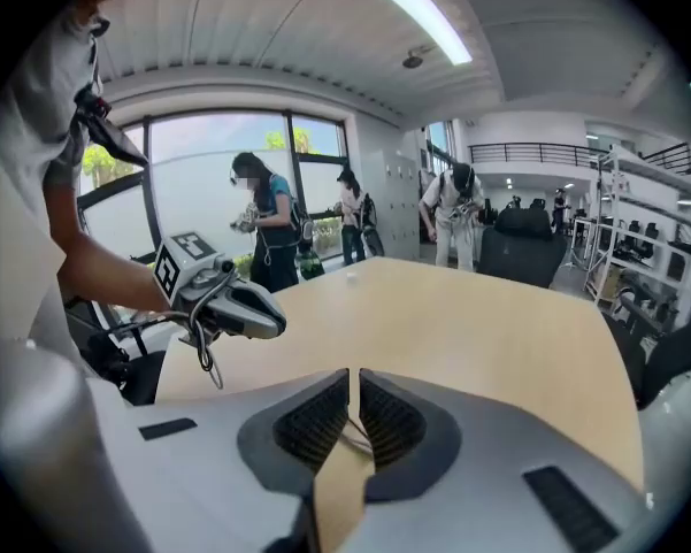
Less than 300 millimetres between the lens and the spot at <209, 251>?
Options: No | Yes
Yes

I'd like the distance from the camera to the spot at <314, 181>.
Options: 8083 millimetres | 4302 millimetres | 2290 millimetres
2290 millimetres

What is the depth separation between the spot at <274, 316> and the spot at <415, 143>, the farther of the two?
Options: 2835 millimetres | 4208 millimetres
2835 millimetres

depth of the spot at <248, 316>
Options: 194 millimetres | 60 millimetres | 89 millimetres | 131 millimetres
194 millimetres

